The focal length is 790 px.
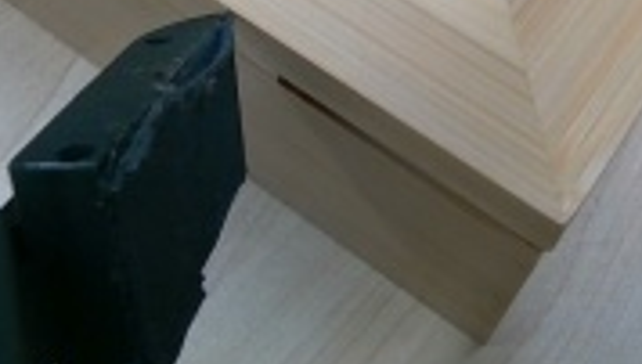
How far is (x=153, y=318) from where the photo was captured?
0.267 feet

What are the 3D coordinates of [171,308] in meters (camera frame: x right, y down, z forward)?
(-0.015, 0.013, 0.085)

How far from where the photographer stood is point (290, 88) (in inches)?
3.92

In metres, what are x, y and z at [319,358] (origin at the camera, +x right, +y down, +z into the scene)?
(0.000, 0.035, 0.166)

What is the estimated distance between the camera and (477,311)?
142 mm

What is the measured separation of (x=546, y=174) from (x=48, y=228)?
0.172ft

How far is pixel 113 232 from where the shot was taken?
74mm

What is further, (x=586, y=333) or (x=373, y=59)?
(x=586, y=333)

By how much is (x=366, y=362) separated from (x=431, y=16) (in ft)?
0.293

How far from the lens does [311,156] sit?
133mm

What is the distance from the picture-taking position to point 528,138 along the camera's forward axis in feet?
0.299

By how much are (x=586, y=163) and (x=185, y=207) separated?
0.045m

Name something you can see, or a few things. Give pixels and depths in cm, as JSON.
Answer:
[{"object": "tea box", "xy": [402, 41], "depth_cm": 9.6}]

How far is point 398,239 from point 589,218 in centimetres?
5.5

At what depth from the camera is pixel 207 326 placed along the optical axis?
6.74 inches

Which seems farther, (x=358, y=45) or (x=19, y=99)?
(x=19, y=99)

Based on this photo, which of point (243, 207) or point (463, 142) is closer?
point (463, 142)

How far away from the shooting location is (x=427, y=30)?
9.6 centimetres
